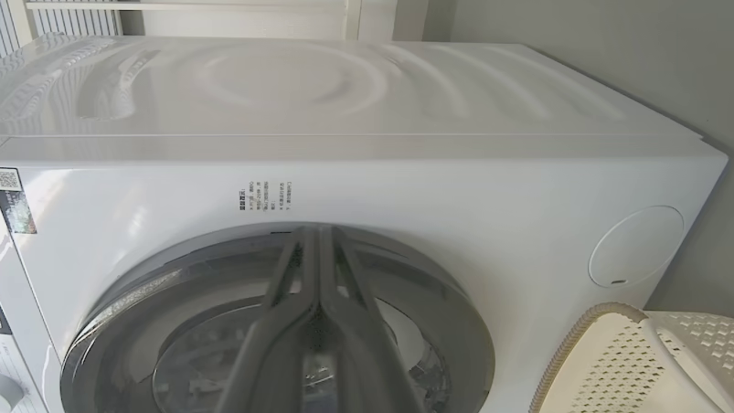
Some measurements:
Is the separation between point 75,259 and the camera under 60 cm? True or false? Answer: true
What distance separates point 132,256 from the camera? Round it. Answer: It's roughly 43 cm from the lens.
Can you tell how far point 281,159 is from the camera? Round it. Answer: The depth is 41 cm.
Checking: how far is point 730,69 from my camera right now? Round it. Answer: It's 50 cm away.
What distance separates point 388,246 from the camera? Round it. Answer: Close to 44 cm.
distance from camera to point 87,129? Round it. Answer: I'd estimate 44 cm.
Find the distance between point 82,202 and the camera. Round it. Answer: That's 40 cm.
